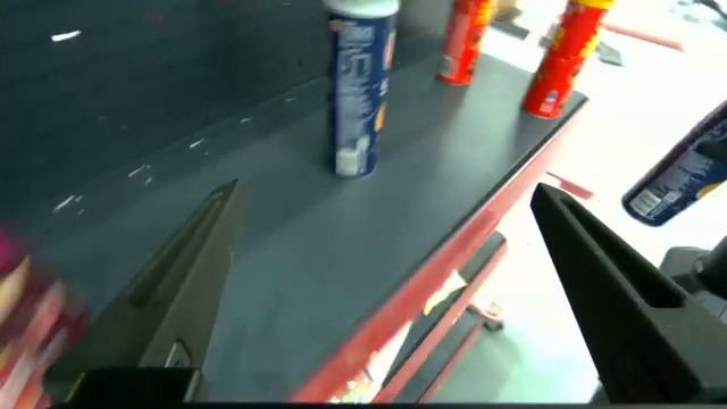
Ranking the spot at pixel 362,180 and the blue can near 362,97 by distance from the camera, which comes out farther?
The spot at pixel 362,180
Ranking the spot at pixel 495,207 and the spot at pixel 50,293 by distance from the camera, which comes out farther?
The spot at pixel 495,207
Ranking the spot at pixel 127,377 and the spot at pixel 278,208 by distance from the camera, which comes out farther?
The spot at pixel 278,208
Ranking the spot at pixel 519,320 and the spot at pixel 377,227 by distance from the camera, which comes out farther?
The spot at pixel 519,320
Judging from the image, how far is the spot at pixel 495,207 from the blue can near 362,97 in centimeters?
About 21.9 cm
